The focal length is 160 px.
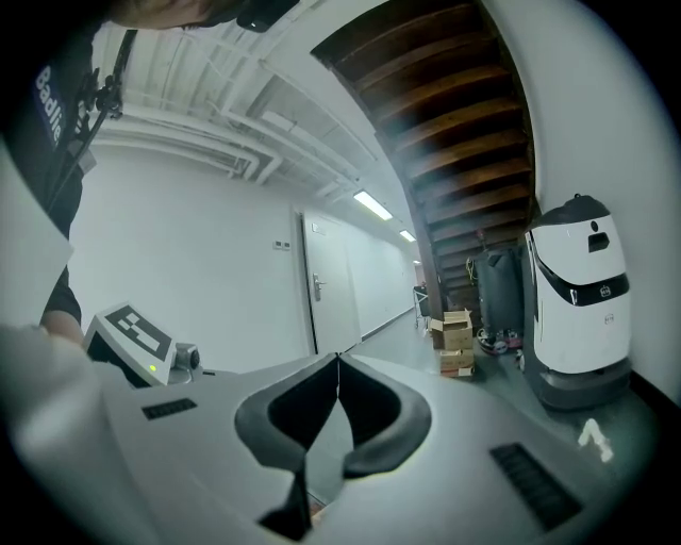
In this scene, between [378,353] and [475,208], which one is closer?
[475,208]

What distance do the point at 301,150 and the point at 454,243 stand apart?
77.83 inches

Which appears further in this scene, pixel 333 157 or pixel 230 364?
pixel 333 157

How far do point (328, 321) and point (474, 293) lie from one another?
2.27 m

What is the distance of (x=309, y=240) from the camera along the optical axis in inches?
76.50

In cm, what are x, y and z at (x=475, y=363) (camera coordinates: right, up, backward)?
(122.1, -81.7, -110.1)

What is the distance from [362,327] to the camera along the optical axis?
253.3 centimetres

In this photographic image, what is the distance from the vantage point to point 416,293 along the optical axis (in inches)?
109.33

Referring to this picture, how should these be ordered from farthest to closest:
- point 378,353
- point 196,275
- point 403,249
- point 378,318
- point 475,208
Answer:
point 403,249, point 378,318, point 378,353, point 475,208, point 196,275

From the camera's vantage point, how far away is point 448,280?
7.349 ft

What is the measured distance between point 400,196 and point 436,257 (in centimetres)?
143.1

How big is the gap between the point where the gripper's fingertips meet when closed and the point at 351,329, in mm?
2328

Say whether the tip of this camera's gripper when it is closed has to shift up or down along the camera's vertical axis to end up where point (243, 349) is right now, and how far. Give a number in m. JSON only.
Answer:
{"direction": "down", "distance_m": 0.610}

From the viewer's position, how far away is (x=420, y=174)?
47.10 inches

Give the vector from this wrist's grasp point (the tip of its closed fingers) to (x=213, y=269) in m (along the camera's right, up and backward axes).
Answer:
(-1.065, 0.085, -1.050)

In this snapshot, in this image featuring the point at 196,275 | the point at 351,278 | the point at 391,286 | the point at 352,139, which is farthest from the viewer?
the point at 391,286

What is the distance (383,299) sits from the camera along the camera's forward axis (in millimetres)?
3272

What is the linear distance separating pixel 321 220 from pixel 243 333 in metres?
1.69

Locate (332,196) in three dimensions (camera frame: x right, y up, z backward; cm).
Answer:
(-12.4, 117.4, -231.5)

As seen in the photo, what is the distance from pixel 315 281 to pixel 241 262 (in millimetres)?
861

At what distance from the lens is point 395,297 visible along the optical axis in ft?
12.36

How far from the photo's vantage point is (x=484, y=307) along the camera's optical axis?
129.7 centimetres

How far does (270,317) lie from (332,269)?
1.04 meters

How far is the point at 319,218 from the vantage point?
7.113 ft

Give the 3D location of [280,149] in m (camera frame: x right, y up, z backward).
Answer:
(-0.636, 1.312, -1.403)

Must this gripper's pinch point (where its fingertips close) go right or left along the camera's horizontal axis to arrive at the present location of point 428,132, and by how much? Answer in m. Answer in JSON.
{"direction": "right", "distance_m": 0.680}

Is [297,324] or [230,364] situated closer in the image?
[230,364]
